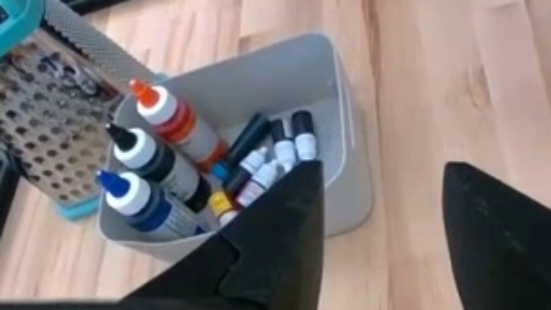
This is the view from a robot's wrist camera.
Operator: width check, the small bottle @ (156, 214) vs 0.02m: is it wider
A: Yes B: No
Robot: A
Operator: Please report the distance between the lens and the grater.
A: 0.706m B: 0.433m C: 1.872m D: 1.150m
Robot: B
